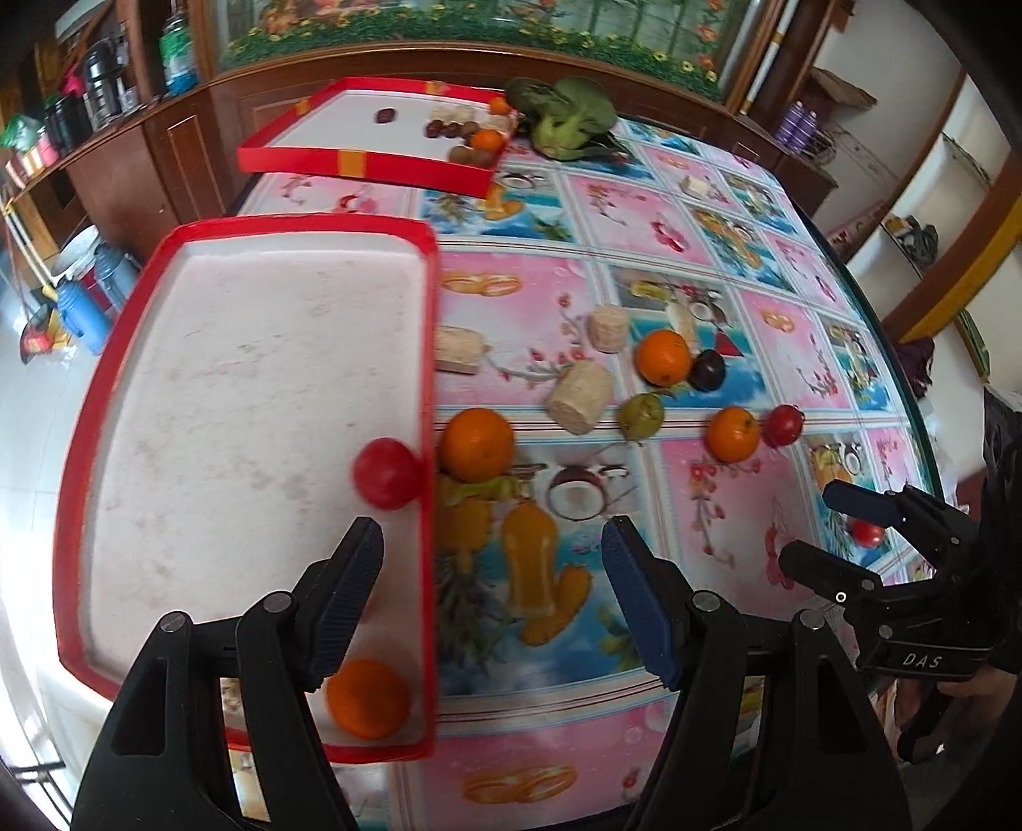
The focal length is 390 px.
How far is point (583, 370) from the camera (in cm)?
20.7
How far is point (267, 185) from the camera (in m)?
0.273
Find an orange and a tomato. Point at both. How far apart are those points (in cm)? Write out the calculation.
Orange: pixel (368, 700), depth ≈ 11.5 cm
Tomato: pixel (387, 473), depth ≈ 16.1 cm
Offset in the image plane ≈ 8.3 cm
Depth offset = 16.1 − 11.5 = 4.6 cm
Total distance = √(offset in the image plane² + depth offset²) = √(8.3² + 4.6²) = 9.5 cm
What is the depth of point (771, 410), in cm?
23.0
